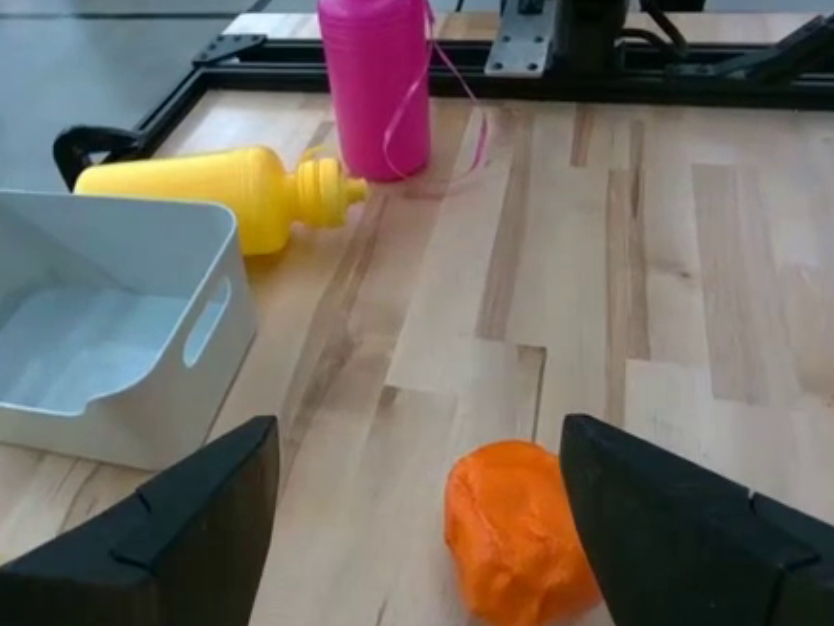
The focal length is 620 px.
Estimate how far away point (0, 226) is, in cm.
40.0
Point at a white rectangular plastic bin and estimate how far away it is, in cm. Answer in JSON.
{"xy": [52, 326], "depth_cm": 41.5}
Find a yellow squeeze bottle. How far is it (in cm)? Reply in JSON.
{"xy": [240, 178], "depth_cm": 40.2}
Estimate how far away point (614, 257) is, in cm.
40.3
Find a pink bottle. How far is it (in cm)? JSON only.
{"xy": [375, 44], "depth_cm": 40.4}
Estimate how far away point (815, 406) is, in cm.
31.6
